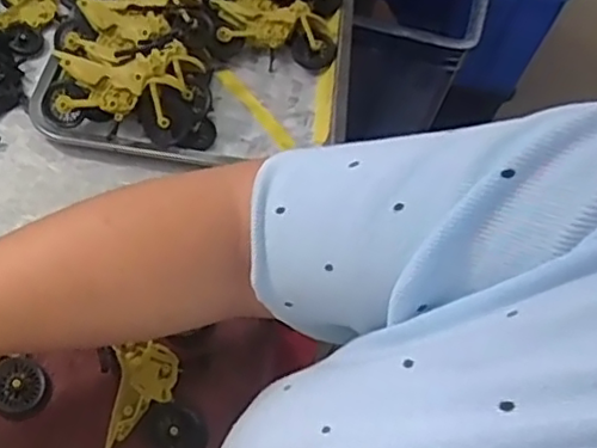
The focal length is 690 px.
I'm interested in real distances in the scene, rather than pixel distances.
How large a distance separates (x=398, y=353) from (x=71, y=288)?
155mm

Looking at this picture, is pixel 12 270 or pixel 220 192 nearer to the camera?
pixel 12 270

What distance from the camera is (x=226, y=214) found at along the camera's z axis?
1.137 feet

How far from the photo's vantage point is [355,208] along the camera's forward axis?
31.5cm

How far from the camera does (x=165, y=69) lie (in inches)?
21.64

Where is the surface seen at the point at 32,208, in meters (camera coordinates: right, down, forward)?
(-0.206, -0.013, 0.509)

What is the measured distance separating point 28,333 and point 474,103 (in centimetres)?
137.5

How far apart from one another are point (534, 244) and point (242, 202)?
0.450 ft

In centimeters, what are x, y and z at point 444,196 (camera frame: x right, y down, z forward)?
(5.4, -1.0, 29.1)

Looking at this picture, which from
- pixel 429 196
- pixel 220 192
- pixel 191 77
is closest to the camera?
pixel 429 196

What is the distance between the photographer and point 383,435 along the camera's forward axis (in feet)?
0.868

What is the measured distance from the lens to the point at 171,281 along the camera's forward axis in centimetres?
34.6

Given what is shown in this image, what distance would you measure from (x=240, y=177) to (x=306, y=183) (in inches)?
1.55

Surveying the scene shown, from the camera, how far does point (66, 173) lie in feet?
1.765

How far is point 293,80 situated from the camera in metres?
0.655

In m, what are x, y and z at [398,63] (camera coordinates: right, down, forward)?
(0.114, -0.196, 0.912)

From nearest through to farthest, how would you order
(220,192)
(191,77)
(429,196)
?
(429,196)
(220,192)
(191,77)

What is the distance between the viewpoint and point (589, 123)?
0.276m

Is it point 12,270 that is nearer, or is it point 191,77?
point 12,270

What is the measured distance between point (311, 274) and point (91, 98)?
0.983 feet

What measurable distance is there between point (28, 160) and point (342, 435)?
38.0 centimetres

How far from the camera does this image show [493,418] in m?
0.239
